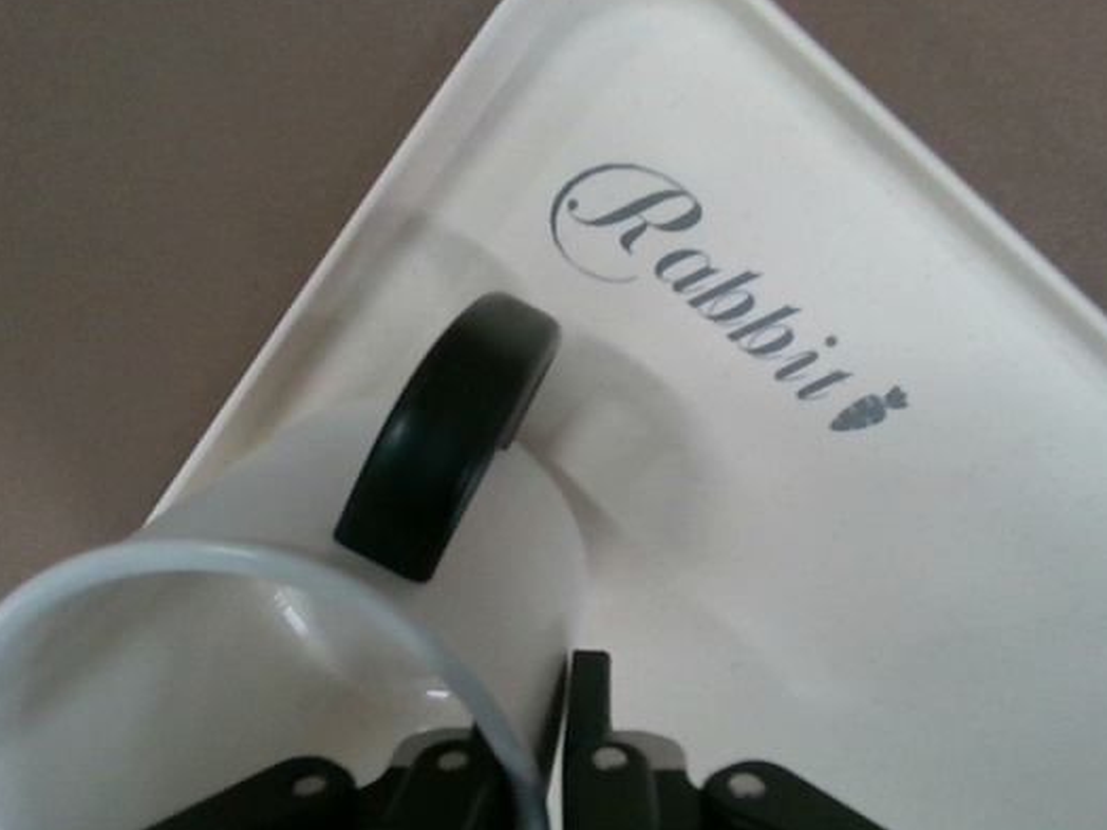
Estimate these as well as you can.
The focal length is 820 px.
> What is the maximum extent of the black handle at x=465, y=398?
45mm
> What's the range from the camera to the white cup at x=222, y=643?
178mm
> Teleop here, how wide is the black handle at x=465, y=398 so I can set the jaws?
15mm
